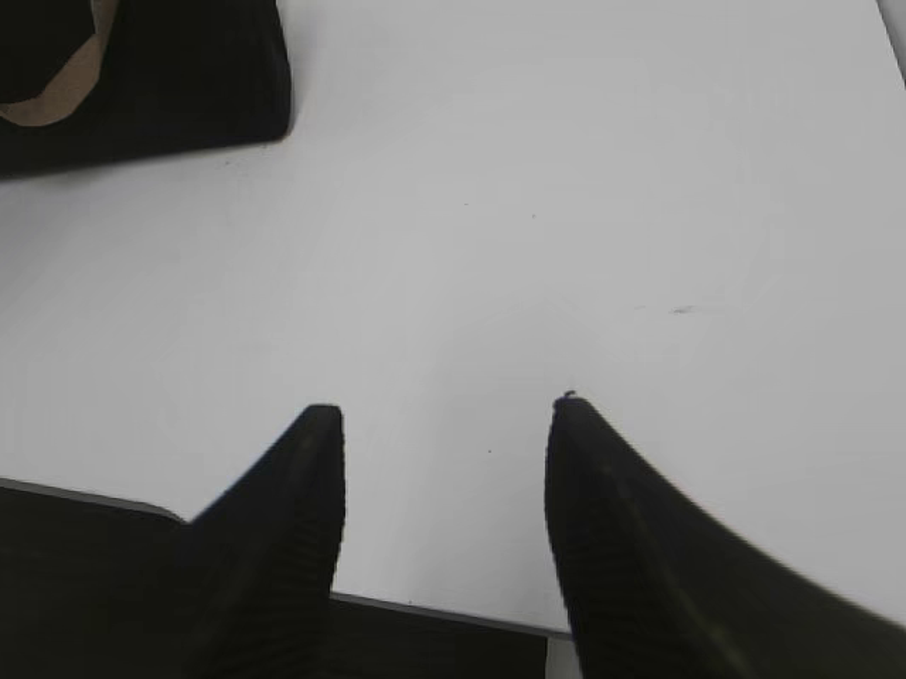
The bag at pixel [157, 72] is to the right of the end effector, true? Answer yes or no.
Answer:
no
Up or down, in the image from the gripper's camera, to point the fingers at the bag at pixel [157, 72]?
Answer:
up
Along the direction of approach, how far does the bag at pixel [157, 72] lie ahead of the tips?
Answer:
approximately 295 mm
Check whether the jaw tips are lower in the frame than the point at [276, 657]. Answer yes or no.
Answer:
no
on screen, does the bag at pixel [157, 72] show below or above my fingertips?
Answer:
above
